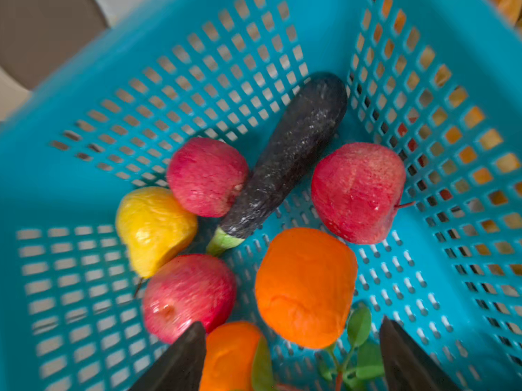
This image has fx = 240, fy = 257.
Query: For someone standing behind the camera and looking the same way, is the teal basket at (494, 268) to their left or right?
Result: right
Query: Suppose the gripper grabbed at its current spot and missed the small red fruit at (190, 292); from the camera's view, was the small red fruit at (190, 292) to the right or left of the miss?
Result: left
